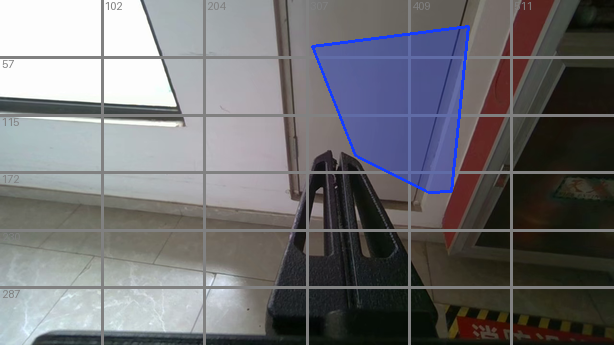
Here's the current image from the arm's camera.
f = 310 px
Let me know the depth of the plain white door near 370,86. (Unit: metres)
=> 1.06 m.
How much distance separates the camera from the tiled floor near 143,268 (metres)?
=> 1.43 m.
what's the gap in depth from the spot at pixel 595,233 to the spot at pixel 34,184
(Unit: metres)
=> 0.69 m.
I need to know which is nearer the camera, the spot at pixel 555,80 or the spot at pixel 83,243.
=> The spot at pixel 555,80.
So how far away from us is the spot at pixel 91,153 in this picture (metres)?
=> 1.47 m.
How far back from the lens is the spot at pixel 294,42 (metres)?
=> 1.00 m.
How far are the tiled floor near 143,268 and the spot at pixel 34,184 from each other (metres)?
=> 0.89 m.
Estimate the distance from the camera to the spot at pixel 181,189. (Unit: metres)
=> 1.52 m.
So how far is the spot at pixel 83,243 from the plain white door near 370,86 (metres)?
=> 1.55 m.
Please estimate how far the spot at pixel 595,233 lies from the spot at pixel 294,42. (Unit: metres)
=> 1.18 m.
